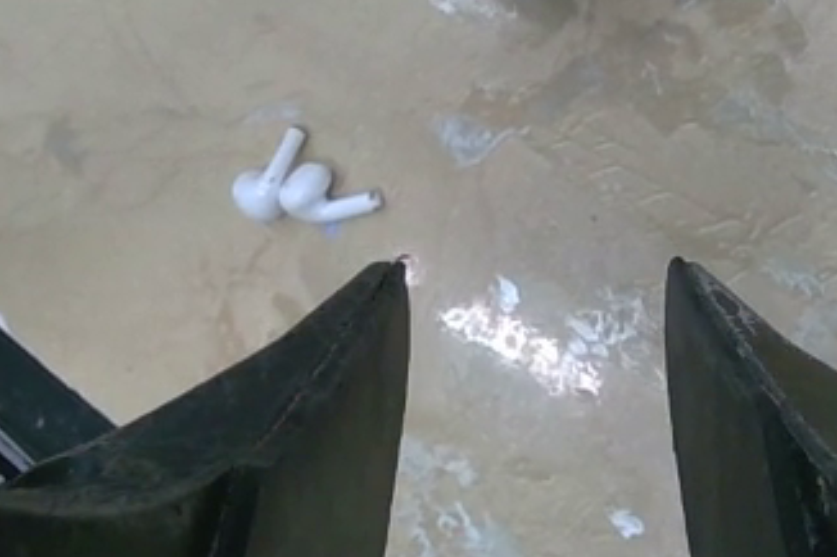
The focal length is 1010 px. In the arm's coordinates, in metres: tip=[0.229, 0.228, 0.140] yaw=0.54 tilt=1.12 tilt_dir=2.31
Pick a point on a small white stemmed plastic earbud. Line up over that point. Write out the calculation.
Small white stemmed plastic earbud: pixel (255, 191)
Where the gripper would land: (726, 319)
Offset right in the picture ≈ -0.141 m
Offset up in the picture ≈ 0.041 m
Picture right, in the arm's axes = (cos(yaw), sin(yaw)) = (cos(0.54), sin(0.54)) = (0.858, 0.514)
Picture up, in the arm's axes = (-sin(yaw), cos(yaw)) = (-0.514, 0.858)
Move = offset right × picture right + offset up × picture up = -0.141 × (0.858, 0.514) + 0.041 × (-0.514, 0.858) = (-0.142, -0.037) m
New position = tip + move = (0.229, 0.228) + (-0.142, -0.037) = (0.087, 0.191) m
Length of the move = √((-0.142)² + (-0.037)²) = 0.147 m
Lined up to begin with (within 0.02 m)? 0.147 ≥ 0.02, so no
